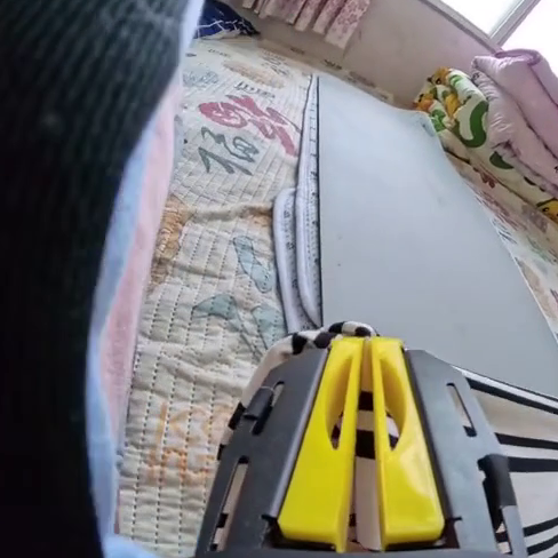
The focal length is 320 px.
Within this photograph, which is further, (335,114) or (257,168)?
(335,114)

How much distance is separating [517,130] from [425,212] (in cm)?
84.3

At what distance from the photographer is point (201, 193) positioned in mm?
412

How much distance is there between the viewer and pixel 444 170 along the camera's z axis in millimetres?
868

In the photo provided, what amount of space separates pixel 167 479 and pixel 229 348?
0.12 metres

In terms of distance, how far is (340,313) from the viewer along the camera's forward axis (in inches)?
12.18

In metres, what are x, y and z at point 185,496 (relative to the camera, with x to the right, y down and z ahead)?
(-0.071, 0.140, 0.184)

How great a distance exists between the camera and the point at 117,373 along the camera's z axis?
144 millimetres

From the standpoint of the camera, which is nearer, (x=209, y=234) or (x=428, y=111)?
(x=209, y=234)

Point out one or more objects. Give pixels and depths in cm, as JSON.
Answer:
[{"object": "grey board", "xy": [401, 237], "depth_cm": 46.4}]

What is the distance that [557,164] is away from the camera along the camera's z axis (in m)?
1.00

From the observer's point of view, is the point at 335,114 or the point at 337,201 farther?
the point at 335,114

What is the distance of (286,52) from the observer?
1452 millimetres

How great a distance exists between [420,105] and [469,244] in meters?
1.21

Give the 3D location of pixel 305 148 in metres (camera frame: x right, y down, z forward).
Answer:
(0.040, -0.243, 0.578)

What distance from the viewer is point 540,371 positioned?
0.37 meters

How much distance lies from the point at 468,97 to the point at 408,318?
116.1cm

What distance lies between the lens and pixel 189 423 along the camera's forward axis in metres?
0.22
